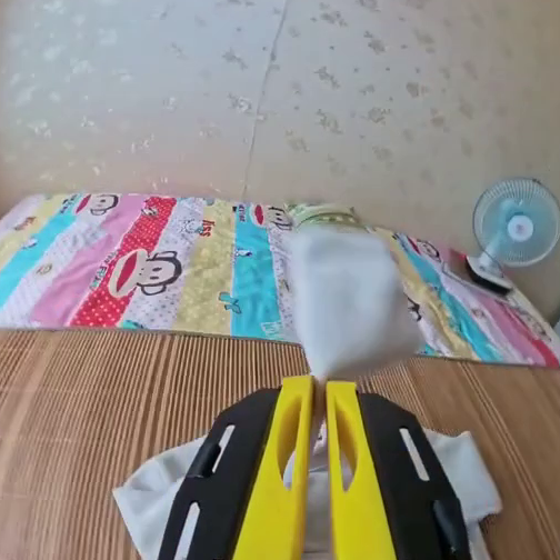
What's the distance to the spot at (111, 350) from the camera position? 49.5 cm.
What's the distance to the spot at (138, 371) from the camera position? 46.6 cm.
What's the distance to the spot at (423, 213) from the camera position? 119.6 cm.
